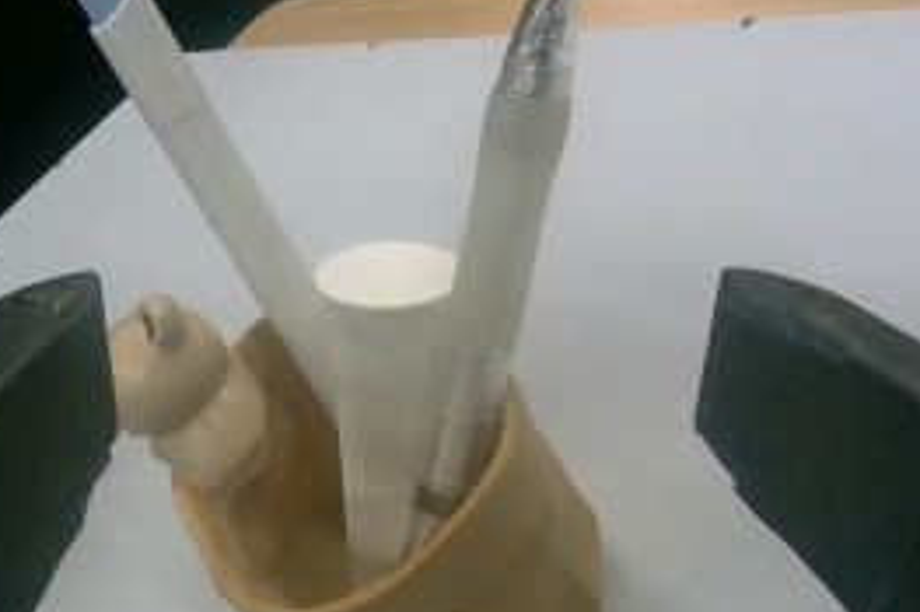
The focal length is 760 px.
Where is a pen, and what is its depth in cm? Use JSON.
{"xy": [526, 124], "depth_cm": 10.4}
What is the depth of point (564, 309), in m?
0.24
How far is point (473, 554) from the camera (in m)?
0.12
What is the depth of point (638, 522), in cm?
18.3
